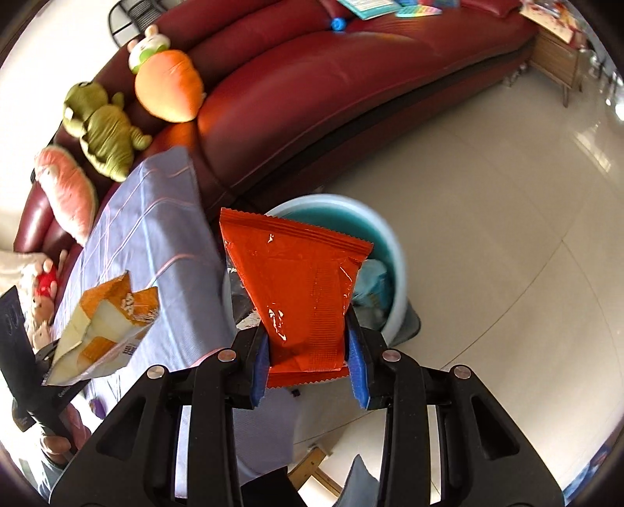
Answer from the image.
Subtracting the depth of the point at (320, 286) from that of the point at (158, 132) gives sixty-four centimetres.
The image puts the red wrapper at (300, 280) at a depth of ten centimetres.
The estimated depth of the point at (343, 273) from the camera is eleven centimetres.
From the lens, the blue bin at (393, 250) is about twenty-five centimetres away.
